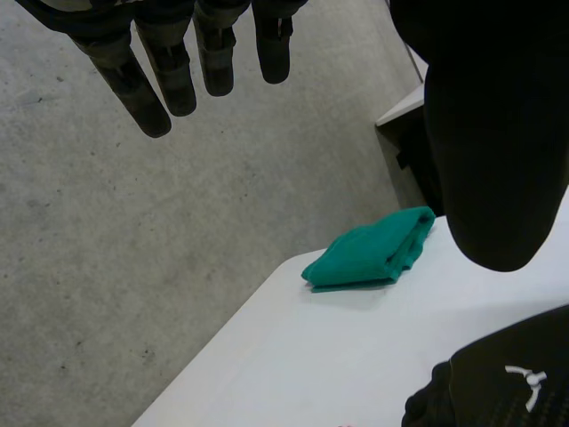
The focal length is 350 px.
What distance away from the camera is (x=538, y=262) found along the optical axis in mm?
481

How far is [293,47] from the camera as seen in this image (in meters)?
1.339
